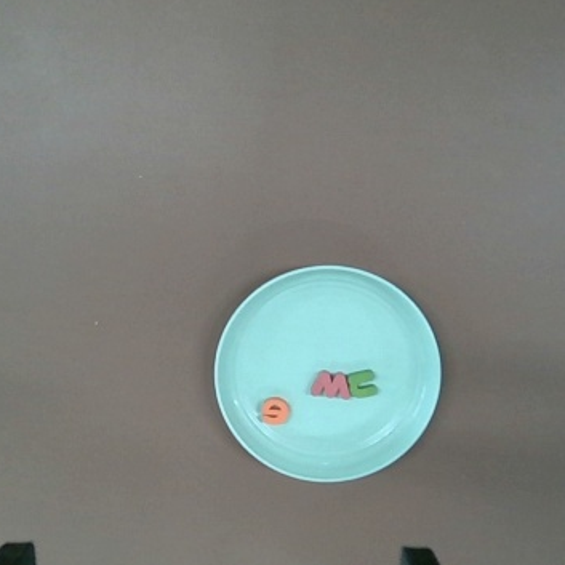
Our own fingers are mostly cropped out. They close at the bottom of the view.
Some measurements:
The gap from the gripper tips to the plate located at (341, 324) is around 40.3 centimeters.
